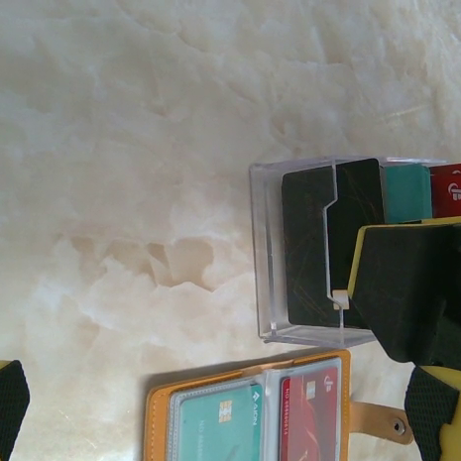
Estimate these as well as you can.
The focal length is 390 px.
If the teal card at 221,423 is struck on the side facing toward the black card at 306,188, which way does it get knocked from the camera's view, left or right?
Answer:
Left.
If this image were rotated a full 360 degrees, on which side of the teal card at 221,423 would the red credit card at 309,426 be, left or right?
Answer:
Right.
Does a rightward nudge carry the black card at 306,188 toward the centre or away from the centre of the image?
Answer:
Away from the centre.
